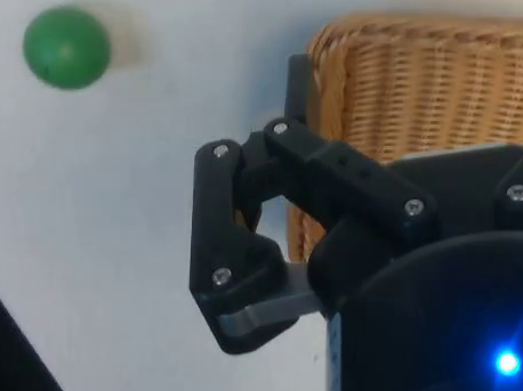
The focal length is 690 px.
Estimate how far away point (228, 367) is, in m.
0.598
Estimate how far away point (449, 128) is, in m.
0.430
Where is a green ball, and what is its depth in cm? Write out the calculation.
Pixel: (65, 40)
Edge pixels: (67, 7), (67, 88)
Apparent size = 88 - 7 = 81 px
Real size: about 4.4 cm
Distance from the camera = focal length * real size / apparent size = 690 * 4.4 / 81 = 37.5 cm
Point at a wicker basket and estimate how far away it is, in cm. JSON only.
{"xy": [410, 83], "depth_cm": 41.0}
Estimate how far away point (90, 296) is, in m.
0.539
